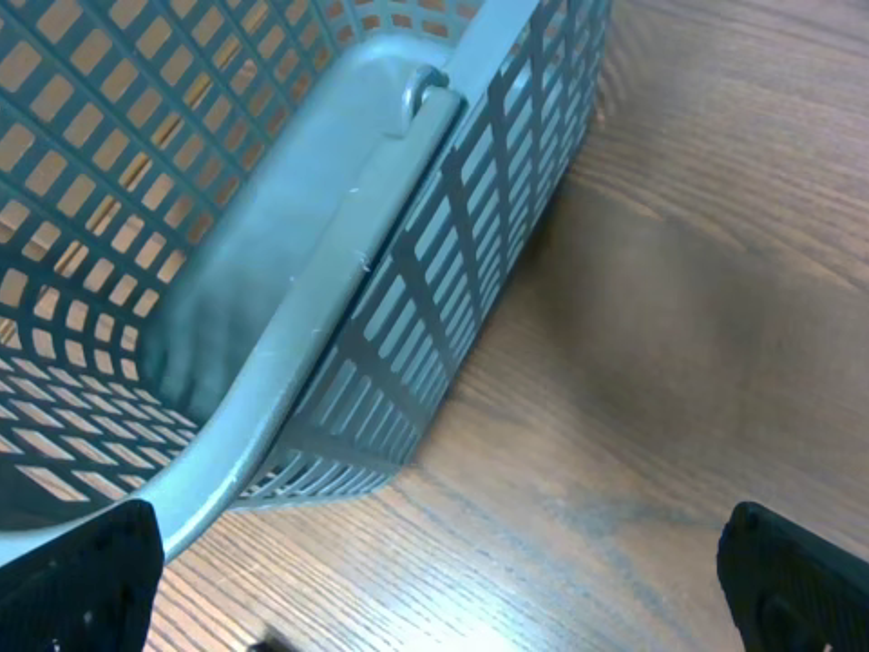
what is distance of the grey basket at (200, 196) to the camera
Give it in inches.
~17.4 inches
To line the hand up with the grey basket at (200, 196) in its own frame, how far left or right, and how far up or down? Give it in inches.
left 7.0 inches and down 1.3 inches
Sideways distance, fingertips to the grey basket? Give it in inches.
left 7.0 inches
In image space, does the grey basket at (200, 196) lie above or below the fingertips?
above
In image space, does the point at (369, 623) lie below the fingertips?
yes
